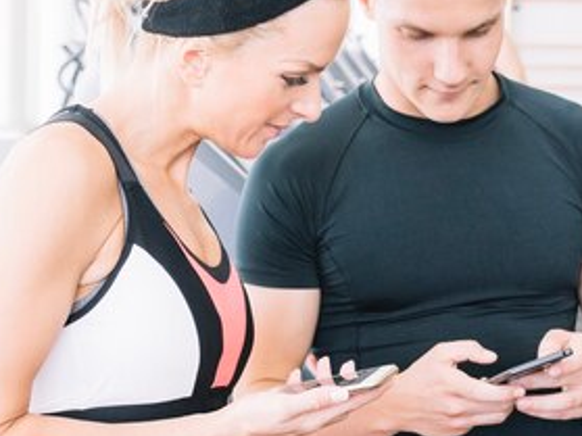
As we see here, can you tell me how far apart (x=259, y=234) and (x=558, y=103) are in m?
0.38

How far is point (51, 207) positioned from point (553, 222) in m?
0.68

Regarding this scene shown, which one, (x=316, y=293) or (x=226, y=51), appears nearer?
(x=226, y=51)

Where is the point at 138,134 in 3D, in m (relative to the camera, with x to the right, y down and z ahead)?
(-0.13, -0.07, 1.33)

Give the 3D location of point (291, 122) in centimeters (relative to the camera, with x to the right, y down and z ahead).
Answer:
(0, -9, 140)

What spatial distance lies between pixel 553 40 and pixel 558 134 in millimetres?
11888

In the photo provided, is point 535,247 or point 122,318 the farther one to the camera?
point 535,247

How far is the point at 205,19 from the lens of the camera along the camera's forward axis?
1.31 metres

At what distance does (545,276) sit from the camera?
168cm

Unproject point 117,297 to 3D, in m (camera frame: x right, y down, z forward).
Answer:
(-0.14, 0.06, 1.22)

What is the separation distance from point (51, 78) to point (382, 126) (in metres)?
7.82

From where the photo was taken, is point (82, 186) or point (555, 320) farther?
point (555, 320)

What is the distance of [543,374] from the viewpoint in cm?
159

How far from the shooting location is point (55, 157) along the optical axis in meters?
1.22

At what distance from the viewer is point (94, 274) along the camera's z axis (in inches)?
48.3

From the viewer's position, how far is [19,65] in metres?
9.21

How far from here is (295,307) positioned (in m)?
1.67

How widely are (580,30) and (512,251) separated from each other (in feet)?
39.5

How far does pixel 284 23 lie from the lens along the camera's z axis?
134 cm

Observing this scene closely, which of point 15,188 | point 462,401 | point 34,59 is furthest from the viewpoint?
point 34,59

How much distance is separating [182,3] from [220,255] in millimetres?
233

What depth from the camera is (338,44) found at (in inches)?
54.7

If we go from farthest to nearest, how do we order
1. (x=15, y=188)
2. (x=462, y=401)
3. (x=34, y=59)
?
1. (x=34, y=59)
2. (x=462, y=401)
3. (x=15, y=188)
